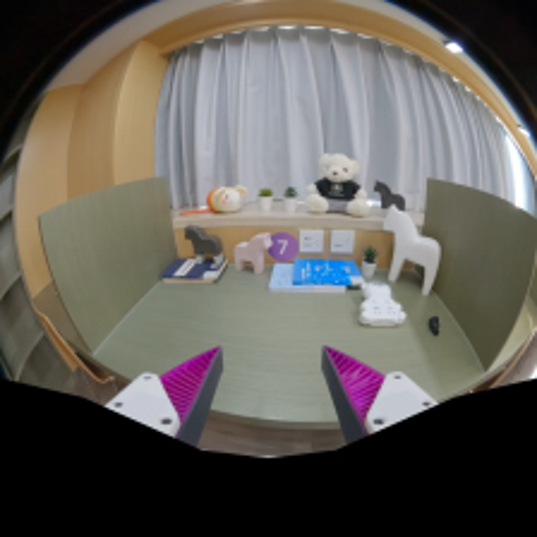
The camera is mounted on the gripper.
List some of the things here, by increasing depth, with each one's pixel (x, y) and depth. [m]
1. white bear-shaped object: [377, 308]; 0.485 m
2. white horse figurine: [408, 245]; 0.578 m
3. small potted plant: [370, 257]; 0.692 m
4. dark gray horse figurine: [382, 188]; 0.703 m
5. blue book: [308, 272]; 0.707 m
6. blue book: [281, 274]; 0.724 m
7. white teddy bear: [336, 192]; 0.737 m
8. white horse figurine: [248, 252]; 0.750 m
9. dark gray horse figurine: [202, 243]; 0.754 m
10. dark blue book: [180, 269]; 0.769 m
11. purple round sign: [284, 248]; 0.786 m
12. small potted plant: [291, 195]; 0.792 m
13. orange and white plush toy: [224, 200]; 0.795 m
14. small potted plant: [264, 195]; 0.853 m

